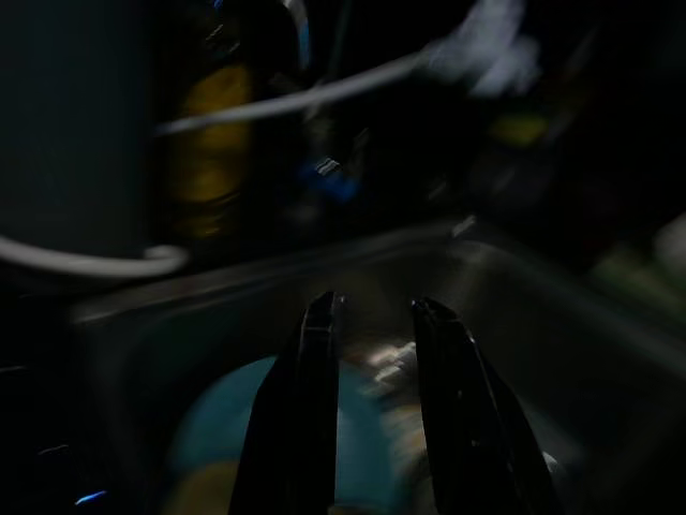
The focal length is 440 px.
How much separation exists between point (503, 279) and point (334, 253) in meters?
0.259

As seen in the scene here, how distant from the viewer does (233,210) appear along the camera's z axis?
1.531 ft

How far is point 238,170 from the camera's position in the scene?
0.448m

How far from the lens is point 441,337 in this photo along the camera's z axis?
0.088m

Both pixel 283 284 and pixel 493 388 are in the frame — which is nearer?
pixel 493 388

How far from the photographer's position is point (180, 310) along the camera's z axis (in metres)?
0.382

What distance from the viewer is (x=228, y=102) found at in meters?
0.401

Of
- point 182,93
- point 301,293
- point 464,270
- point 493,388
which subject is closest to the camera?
point 493,388

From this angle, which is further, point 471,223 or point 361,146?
point 471,223

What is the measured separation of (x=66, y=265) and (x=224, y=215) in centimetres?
16.9

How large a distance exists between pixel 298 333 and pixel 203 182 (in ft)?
1.229

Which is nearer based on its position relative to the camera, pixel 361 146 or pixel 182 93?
pixel 182 93

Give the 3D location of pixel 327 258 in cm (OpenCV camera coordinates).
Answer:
(-2.0, 0.7, 48.2)

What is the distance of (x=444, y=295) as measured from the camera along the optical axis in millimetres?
620

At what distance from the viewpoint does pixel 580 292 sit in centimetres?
53.9

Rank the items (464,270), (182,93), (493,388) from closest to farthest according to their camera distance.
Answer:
(493,388) → (182,93) → (464,270)

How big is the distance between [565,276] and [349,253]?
28.1 cm

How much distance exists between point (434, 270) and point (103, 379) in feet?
1.364

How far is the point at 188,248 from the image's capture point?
0.419 m

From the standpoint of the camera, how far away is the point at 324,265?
477mm

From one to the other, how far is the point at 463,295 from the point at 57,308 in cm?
49.1

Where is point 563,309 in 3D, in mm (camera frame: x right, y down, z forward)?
(277, 74, 554)

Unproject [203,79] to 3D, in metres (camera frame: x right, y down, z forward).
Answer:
(-0.124, -0.150, 0.380)
